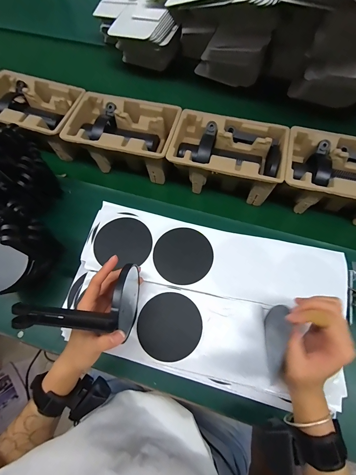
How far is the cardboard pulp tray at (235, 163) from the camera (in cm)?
53.4
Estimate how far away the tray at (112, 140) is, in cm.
56.3
